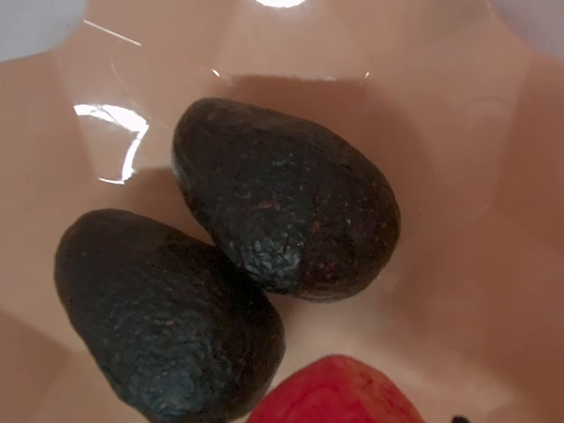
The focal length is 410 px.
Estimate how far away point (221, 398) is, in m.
0.132
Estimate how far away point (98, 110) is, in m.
0.171
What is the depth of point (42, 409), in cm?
15.9
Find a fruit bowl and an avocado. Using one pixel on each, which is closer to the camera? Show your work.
Fruit bowl: pixel (341, 26), depth: about 15.6 cm
Avocado: pixel (292, 203), depth: about 12.7 cm
Comparison: 12.7 < 15.6
Answer: avocado
